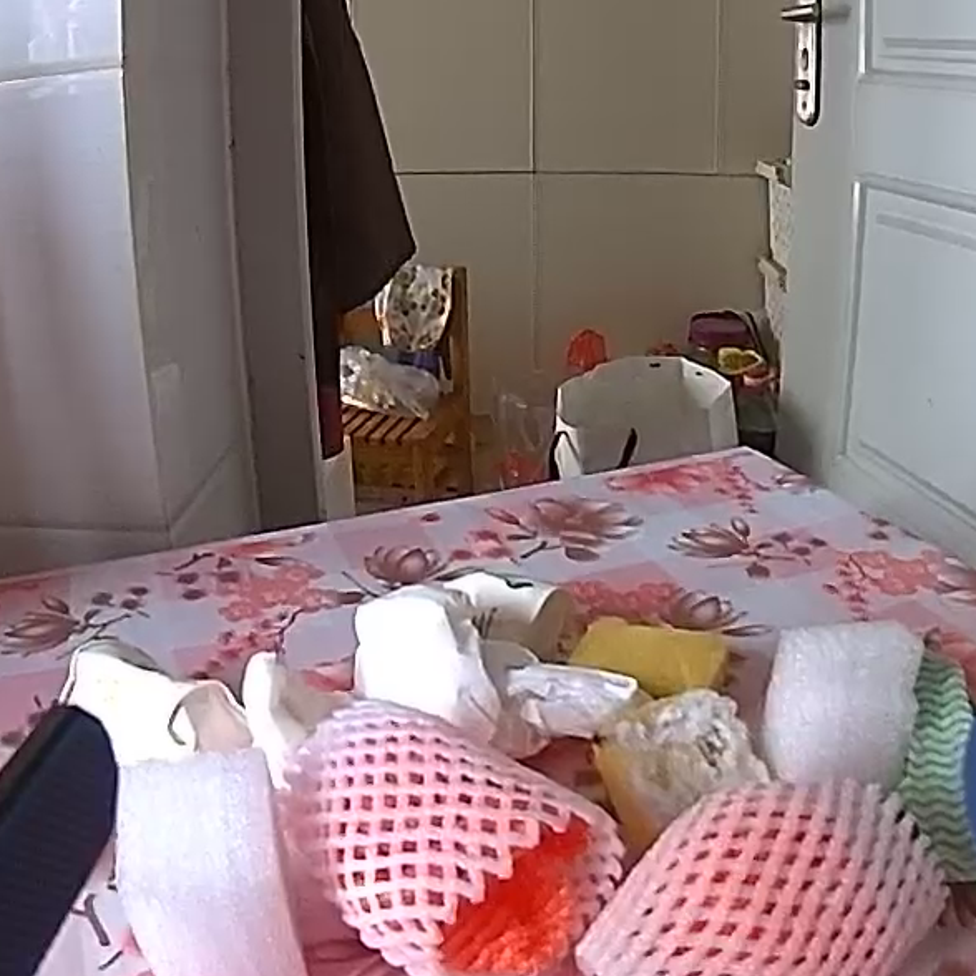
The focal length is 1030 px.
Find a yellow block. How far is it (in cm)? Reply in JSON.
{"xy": [671, 663], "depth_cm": 45.2}
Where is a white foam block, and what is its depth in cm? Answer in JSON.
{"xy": [837, 714], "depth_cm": 36.2}
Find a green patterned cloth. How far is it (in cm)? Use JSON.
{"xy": [928, 782], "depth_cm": 35.7}
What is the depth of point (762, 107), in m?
2.299
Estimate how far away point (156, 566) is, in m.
0.599
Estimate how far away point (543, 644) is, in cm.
47.1
